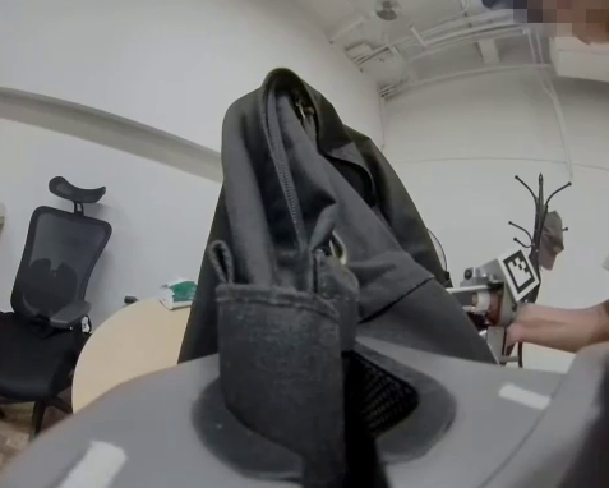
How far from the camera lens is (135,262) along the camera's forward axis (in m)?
1.02

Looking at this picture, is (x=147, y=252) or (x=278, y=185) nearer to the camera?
(x=278, y=185)

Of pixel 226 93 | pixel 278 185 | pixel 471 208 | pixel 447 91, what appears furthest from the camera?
pixel 447 91

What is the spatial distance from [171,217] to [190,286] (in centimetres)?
71.7

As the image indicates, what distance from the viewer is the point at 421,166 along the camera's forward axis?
63.23 inches

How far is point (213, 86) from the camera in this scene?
3.152 feet

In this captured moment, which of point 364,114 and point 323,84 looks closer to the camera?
point 323,84

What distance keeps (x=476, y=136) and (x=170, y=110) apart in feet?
7.67

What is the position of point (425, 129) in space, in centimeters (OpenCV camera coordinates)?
(123.6, -118.4, 160.4)

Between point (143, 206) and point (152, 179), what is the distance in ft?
0.58

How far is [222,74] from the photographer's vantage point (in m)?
0.97

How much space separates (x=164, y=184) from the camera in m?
1.05

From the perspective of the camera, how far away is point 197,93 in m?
0.92

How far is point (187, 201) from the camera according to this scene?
115.8 cm

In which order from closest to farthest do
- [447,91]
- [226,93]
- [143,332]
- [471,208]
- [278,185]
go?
[278,185], [143,332], [226,93], [471,208], [447,91]

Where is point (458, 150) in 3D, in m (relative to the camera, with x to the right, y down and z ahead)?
(1.386, -0.856, 1.346)

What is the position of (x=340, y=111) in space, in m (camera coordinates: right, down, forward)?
(0.327, -1.246, 1.586)

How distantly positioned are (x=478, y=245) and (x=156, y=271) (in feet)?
7.59

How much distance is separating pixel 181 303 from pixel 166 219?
2.561 feet

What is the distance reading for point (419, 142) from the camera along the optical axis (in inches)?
64.85

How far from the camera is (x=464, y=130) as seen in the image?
4.285 feet

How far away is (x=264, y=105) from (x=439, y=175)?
6.280 feet

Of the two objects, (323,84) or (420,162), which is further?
(420,162)
